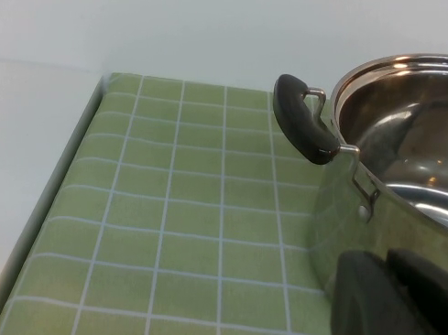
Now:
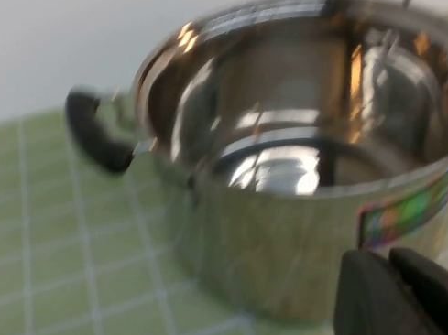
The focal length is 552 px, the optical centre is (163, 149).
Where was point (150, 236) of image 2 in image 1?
[283, 235]
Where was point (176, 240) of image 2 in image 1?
[316, 247]
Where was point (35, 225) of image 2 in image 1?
[177, 182]
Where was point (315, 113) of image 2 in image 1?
out of view
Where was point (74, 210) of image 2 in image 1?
[216, 183]
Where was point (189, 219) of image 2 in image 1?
[348, 231]
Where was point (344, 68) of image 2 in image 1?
out of view
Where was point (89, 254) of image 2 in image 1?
[220, 228]
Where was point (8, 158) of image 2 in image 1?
[166, 115]
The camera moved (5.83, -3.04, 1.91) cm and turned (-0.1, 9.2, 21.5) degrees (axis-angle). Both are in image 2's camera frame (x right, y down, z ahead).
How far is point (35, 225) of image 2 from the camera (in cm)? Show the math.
In image 1: (177, 182)
Lens distortion: small
With the camera's turn undone = (177, 182) rotated by (0.1, -9.2, -21.5) degrees = (101, 190)
Disparity in x = 101 - 35 = 66 px
Pixels from centre = 101 - 163 = -62 px
Depth = (focal length × move right - pixels from centre × move ahead) / disparity = (552 × 5.83 - (-62) × 1.91) / 66 = (3218.16 - (-118.42)) / 66 = 3336.58 / 66 = 50.6 cm
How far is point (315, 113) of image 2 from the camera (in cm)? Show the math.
In image 1: out of view, so can't triangulate
Estimated depth ≈ 49.6 cm
